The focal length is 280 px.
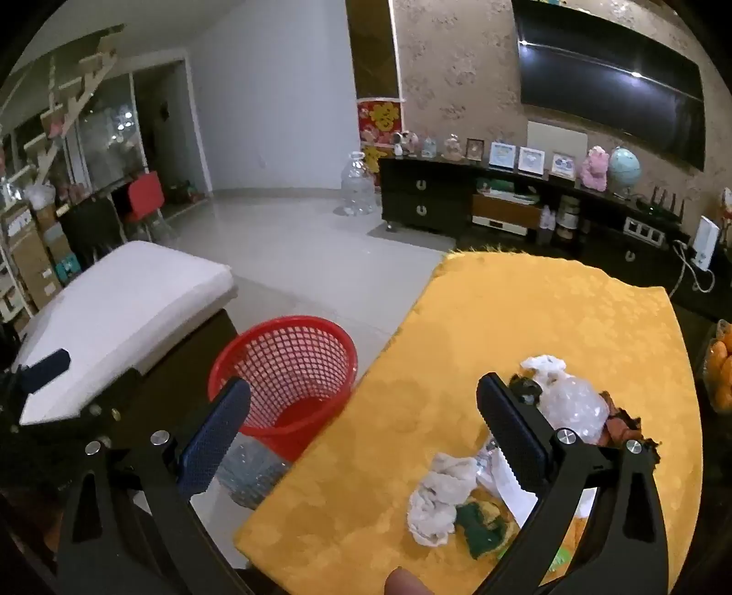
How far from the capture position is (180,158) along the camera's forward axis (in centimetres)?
308.9

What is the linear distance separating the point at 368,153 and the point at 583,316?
1800 mm

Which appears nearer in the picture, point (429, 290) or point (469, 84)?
point (429, 290)

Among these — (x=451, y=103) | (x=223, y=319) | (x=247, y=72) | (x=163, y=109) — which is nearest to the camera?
(x=223, y=319)

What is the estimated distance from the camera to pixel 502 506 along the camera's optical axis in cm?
19.0

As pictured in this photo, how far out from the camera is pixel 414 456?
0.25 m

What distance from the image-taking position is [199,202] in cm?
313.3

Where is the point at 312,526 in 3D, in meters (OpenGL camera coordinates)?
(-0.047, -0.208, -0.195)

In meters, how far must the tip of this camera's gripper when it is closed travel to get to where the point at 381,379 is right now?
0.22

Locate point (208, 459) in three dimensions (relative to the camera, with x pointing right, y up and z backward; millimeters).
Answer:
(-49, -50, -69)

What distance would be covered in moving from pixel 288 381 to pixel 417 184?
1.19 metres

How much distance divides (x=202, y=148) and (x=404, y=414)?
3.87 metres

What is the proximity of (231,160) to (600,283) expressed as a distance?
10.998 feet

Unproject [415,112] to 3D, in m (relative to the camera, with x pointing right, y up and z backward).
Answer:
(0.322, 1.178, -1.466)

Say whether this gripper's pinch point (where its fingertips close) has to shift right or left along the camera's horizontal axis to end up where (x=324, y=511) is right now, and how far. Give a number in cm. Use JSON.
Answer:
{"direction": "left", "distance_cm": 3.8}

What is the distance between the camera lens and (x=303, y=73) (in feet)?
5.36

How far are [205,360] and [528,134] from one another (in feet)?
5.83

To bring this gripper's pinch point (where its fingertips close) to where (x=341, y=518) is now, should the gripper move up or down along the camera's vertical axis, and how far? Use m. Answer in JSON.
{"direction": "down", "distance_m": 0.164}

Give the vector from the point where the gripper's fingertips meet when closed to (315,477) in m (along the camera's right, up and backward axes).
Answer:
(-0.049, -0.139, -0.109)

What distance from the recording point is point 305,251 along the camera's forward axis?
1.50 m

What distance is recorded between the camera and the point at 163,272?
574mm

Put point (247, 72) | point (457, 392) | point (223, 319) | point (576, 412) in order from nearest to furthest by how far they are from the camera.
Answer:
point (576, 412) < point (457, 392) < point (223, 319) < point (247, 72)

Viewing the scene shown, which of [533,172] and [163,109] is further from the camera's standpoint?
[163,109]

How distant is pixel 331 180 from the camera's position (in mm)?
2148

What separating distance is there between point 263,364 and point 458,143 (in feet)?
4.31

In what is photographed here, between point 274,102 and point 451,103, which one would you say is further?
point 274,102

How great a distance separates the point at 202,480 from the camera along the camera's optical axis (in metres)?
0.06
